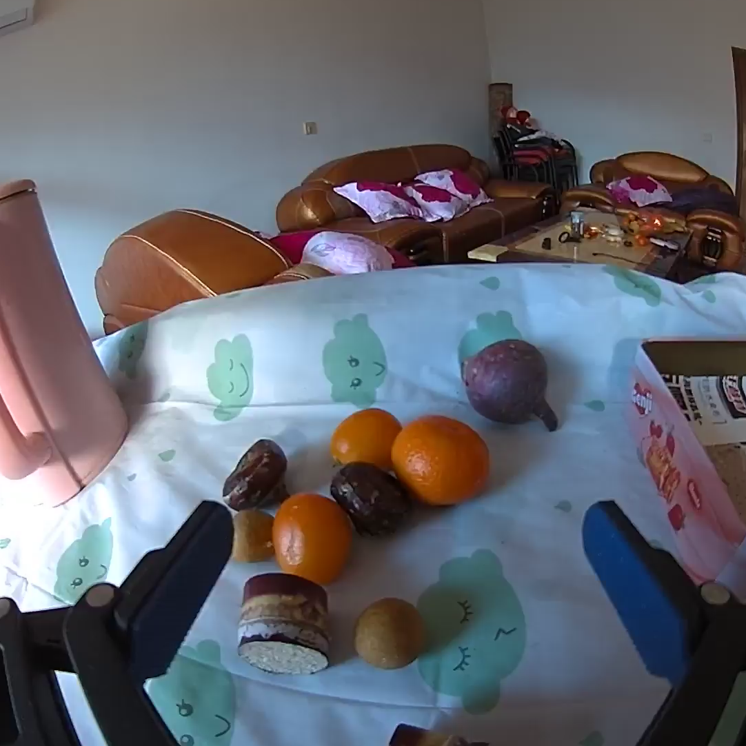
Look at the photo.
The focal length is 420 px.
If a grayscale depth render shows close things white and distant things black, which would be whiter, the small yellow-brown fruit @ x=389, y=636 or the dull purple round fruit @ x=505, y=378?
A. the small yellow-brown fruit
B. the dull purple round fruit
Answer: A
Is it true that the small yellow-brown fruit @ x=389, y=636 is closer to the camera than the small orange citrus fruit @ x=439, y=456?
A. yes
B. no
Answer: A
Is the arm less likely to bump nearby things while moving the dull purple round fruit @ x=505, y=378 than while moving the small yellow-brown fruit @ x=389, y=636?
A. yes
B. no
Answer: B
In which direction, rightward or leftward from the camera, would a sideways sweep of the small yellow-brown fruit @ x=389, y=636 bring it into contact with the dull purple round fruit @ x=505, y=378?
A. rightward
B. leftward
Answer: A
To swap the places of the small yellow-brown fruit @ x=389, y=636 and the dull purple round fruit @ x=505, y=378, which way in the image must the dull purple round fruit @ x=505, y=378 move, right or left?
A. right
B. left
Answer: B
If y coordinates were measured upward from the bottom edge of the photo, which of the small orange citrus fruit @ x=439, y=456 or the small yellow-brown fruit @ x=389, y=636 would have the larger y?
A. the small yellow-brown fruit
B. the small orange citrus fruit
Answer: B
